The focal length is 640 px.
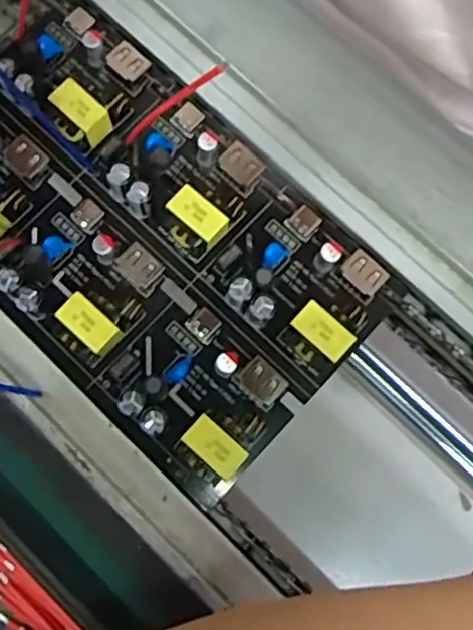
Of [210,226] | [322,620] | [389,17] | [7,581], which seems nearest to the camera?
[322,620]

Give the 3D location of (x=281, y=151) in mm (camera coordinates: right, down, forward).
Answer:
(15, -53, 208)

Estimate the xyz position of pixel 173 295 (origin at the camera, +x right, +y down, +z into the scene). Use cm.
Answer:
(-2.0, -0.6, 20.4)

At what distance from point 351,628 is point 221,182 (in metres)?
0.141

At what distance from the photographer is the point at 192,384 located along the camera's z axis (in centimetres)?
19.9

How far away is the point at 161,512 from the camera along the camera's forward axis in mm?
187

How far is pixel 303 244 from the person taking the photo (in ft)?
0.682

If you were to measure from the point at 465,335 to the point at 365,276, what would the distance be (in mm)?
38

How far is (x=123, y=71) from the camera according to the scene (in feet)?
0.688

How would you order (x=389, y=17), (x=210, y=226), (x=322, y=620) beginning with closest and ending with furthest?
(x=322, y=620), (x=210, y=226), (x=389, y=17)

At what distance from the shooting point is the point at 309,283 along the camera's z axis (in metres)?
0.206

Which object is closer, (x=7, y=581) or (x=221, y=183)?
(x=7, y=581)

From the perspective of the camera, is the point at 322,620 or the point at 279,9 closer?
the point at 322,620

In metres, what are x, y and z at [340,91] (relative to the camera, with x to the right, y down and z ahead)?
(0.034, -0.072, 0.207)

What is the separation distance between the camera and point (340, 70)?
0.208 metres

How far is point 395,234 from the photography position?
20.3 centimetres

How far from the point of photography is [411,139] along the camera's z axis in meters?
0.203

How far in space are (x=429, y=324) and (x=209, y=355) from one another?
2.79 inches

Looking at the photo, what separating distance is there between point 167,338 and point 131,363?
0.014 meters

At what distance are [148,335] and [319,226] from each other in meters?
0.065

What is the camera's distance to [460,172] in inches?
7.91

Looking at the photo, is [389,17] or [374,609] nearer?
[374,609]

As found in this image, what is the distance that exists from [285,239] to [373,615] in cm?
12.2
